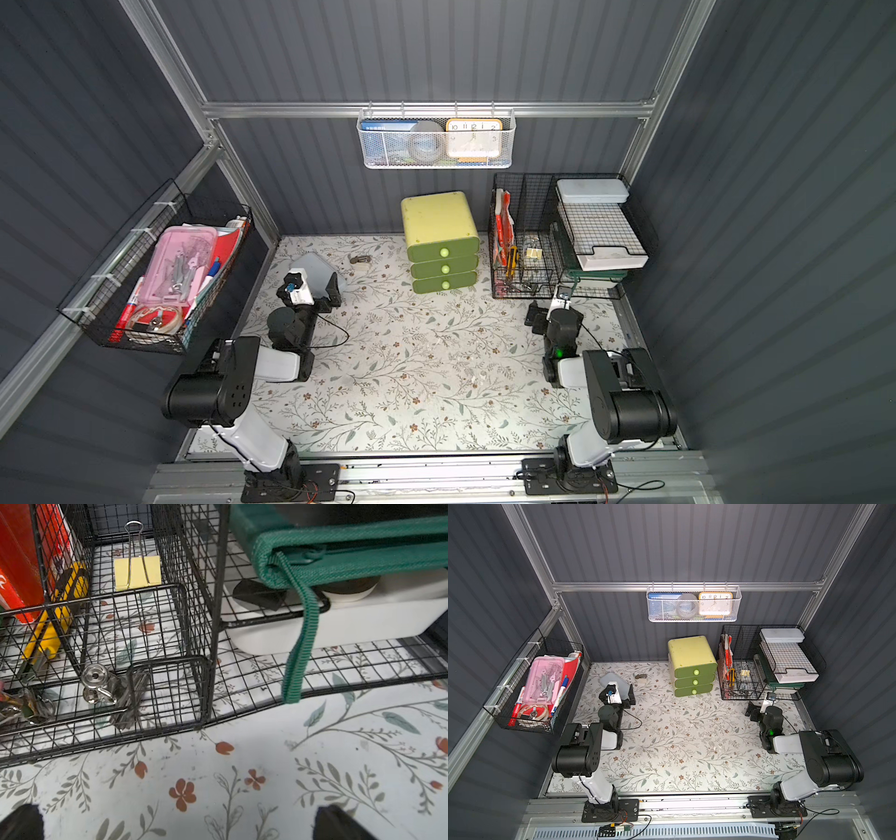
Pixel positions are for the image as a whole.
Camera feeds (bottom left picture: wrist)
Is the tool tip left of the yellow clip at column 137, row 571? No.
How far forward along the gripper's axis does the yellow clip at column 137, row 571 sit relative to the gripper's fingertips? Approximately 10 inches.
